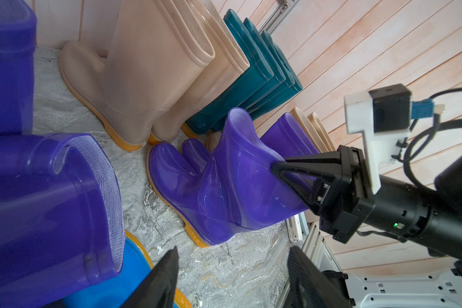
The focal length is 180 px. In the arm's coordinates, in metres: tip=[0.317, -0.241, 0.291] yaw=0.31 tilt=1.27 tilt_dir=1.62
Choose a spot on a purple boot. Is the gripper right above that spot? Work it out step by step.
Purple boot: at (226, 190)
Going straight down, the gripper lands at: (116, 293)
Error right in the image ≈ 0.072 m
Error up in the image ≈ 0.110 m
Image right, in the arm's axes = (cos(yaw), sin(yaw)) = (cos(0.31), sin(0.31)) = (0.952, 0.305)
Image up, in the arm's axes = (-sin(yaw), cos(yaw)) = (-0.305, 0.952)
Move = error right × image right + error up × image up = 0.072 × (0.952, 0.305) + 0.110 × (-0.305, 0.952) = (0.035, 0.127) m
New position = tip + move = (0.317, -0.241) + (0.035, 0.127) = (0.352, -0.114) m
Distance to move = √(0.035² + 0.127²) = 0.132 m
Lined up (within 0.02 m)? 0.132 ≥ 0.02, so no
